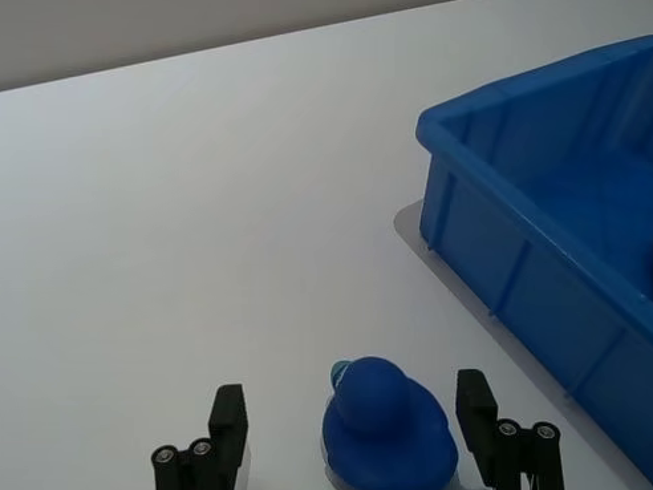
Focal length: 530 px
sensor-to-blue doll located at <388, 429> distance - 17 centimeters.
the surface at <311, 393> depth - 22 centimeters.
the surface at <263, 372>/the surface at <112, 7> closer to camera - The surface at <263, 372>.
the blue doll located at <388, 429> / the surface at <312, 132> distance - 21 centimeters.
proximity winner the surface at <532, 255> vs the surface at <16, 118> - The surface at <532, 255>.
